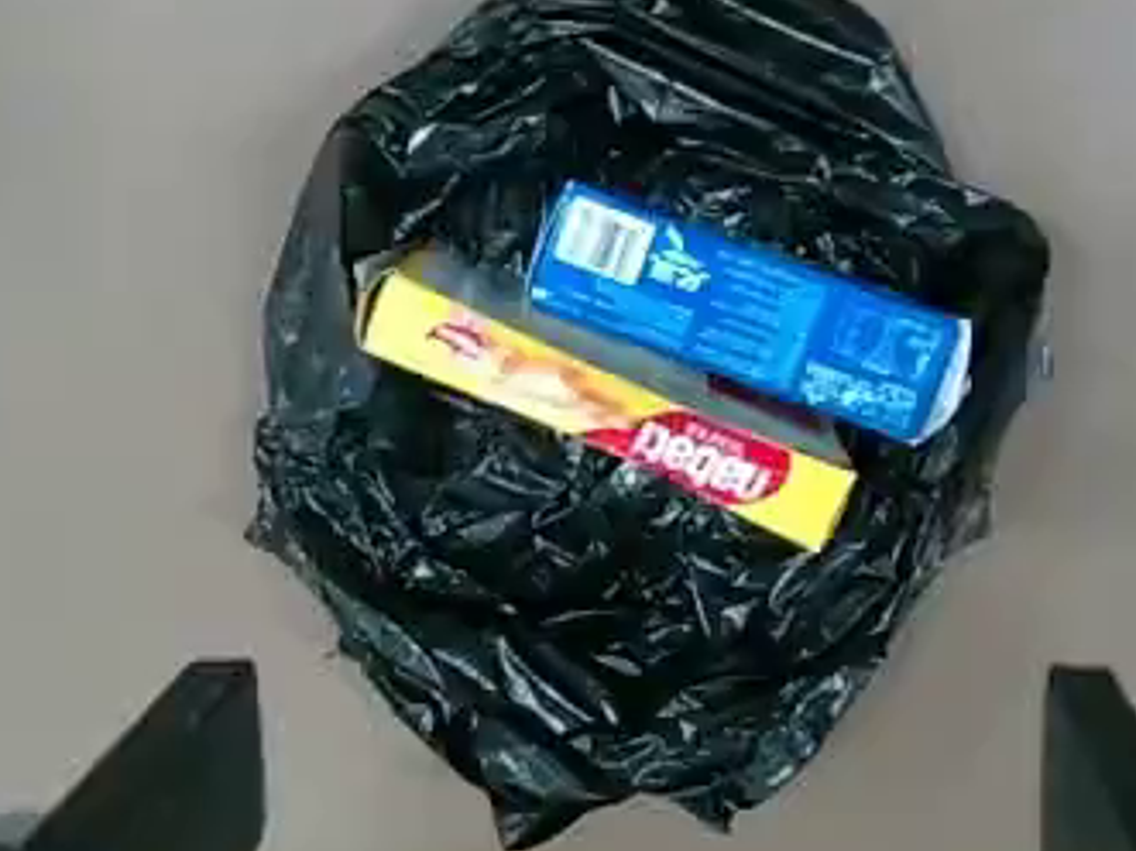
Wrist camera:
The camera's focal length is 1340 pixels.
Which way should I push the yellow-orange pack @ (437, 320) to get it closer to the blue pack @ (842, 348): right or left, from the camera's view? Right
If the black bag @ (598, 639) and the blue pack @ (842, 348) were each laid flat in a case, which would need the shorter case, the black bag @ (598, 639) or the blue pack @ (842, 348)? The blue pack
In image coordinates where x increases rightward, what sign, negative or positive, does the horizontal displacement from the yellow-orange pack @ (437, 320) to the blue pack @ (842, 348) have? Positive
